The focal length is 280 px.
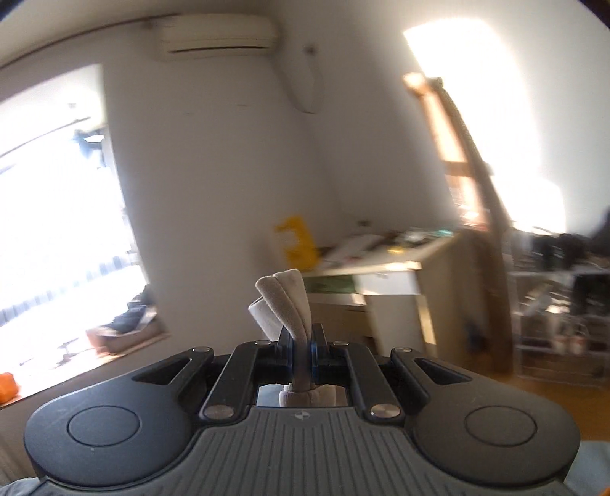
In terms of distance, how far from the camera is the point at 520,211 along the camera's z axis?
0.873 metres

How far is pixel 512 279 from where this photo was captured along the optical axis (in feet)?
2.900

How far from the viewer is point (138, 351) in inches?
46.84

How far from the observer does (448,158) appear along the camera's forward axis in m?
1.032

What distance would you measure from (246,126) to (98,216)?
1.265 meters

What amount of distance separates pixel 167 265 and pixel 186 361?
137.8cm

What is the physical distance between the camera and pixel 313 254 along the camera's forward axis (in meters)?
1.404

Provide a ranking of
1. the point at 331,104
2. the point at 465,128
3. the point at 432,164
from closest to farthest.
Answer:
the point at 465,128 → the point at 432,164 → the point at 331,104

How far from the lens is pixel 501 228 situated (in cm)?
94.2

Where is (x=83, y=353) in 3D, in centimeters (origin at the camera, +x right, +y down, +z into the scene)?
(-143.6, 59.8, 138.4)

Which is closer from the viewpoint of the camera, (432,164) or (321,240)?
(432,164)

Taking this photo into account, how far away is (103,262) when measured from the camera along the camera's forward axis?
1.681m

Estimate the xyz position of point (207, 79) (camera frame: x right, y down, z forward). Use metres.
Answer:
(-0.583, -1.119, 1.418)

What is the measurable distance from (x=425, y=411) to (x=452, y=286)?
113.9cm

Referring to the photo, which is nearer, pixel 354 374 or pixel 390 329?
pixel 354 374

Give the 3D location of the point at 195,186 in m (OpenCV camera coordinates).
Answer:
(-0.567, -0.402, 1.390)

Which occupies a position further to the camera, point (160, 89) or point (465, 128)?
point (160, 89)

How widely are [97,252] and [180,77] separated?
4.339 ft

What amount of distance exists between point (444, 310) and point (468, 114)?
0.798 m

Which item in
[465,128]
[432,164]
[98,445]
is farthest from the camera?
[432,164]

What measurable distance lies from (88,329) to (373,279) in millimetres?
1656

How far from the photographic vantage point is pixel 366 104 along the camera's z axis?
50.62 inches

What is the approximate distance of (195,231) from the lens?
1.381m
